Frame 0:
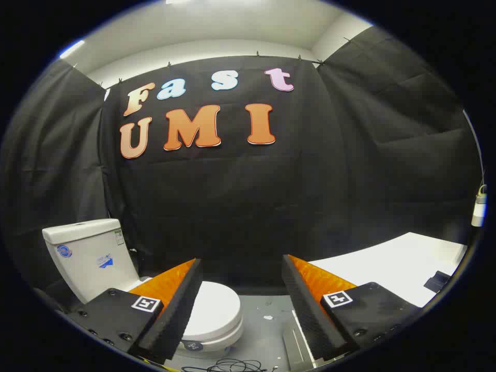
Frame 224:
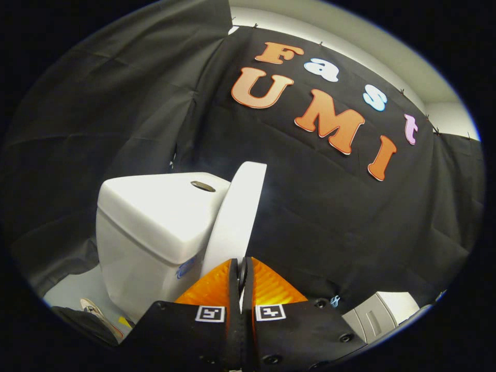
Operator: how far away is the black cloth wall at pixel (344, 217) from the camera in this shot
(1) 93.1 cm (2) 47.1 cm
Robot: (1)
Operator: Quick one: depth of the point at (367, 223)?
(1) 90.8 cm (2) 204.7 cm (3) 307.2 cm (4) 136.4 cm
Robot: (1)
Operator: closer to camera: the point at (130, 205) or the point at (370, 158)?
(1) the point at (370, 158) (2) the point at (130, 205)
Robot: (2)
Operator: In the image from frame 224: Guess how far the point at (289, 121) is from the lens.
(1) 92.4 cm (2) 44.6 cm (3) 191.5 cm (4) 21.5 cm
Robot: (1)
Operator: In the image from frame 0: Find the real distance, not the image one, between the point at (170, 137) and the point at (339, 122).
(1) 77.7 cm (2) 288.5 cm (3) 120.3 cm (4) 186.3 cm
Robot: (3)
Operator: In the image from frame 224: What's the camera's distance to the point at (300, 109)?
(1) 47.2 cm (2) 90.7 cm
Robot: (2)
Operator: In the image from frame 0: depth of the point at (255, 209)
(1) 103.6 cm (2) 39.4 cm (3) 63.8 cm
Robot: (1)
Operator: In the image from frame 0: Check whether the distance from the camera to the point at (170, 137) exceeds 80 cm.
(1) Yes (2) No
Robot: (1)
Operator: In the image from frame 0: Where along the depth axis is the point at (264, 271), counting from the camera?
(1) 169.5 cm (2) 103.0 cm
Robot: (2)
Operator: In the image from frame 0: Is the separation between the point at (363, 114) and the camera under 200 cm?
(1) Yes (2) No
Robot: (1)
